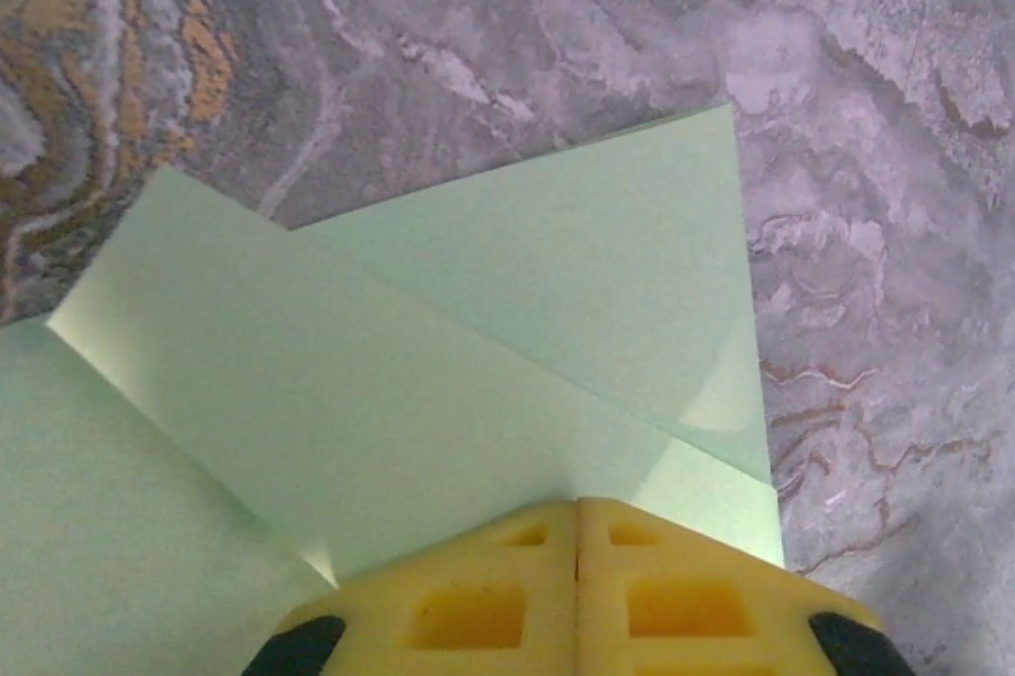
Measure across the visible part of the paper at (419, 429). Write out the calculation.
Real span: about 2.8 cm
Edge pixels: (342, 572), (473, 331)
Apparent span = sqrt((473 - 342)^2 + (572 - 331)^2) = 274 px
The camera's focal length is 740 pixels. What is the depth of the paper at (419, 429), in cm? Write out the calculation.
Distance = focal length * real span / apparent span = 740 * 2.8 / 274 = 7.6 cm
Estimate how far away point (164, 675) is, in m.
0.067
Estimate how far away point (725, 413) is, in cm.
11.2
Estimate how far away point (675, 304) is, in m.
0.103
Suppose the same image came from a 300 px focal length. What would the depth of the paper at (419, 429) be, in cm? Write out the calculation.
Distance = focal length * real span / apparent span = 300 * 2.8 / 274 = 3.1 cm
